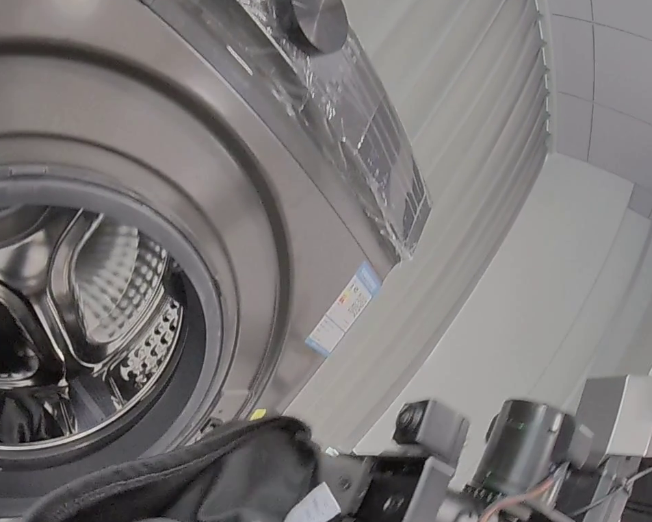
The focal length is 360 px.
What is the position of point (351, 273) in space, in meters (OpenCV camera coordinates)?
(0.028, 0.013, 0.396)

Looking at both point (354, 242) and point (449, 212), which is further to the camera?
point (449, 212)

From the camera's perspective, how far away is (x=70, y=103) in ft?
0.525

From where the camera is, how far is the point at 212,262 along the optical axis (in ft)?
0.882

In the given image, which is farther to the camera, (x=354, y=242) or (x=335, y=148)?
(x=354, y=242)

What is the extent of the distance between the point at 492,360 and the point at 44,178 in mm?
2657

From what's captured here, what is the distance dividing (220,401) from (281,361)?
0.262 ft

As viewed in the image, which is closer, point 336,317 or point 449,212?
point 336,317

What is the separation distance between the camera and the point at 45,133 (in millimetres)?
155

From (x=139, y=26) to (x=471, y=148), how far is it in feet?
5.849

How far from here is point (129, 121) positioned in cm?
19.0

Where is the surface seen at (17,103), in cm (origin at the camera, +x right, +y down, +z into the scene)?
(-15.2, -9.6, 13.9)

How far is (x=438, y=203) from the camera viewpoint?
167.8 cm

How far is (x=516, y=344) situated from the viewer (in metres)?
2.354

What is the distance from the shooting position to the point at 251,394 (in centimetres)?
36.6

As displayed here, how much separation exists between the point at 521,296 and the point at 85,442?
271.1cm

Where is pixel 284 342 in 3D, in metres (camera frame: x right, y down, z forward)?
(-0.042, 0.084, 0.363)

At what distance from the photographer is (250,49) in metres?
0.217

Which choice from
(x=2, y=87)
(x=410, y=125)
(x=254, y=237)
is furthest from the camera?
(x=410, y=125)

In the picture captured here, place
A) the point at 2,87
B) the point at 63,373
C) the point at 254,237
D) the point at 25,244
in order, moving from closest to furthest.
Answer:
the point at 2,87
the point at 254,237
the point at 25,244
the point at 63,373

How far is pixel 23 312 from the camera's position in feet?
1.252

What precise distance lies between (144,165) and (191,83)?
59 millimetres

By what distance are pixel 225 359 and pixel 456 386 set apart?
2.424 m
